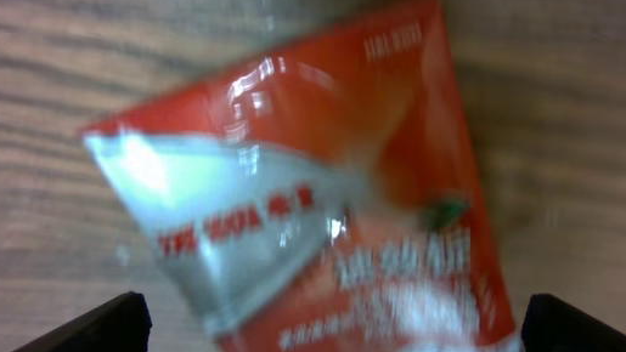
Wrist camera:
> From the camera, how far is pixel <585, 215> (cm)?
It's roughly 11 centimetres from the lens.
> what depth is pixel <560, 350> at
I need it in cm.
Depth: 8 centimetres.
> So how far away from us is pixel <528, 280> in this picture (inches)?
About 5 inches from the camera.
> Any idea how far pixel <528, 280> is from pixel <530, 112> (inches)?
roughly 2 inches
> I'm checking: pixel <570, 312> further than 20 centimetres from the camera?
No
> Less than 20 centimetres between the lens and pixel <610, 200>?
Yes
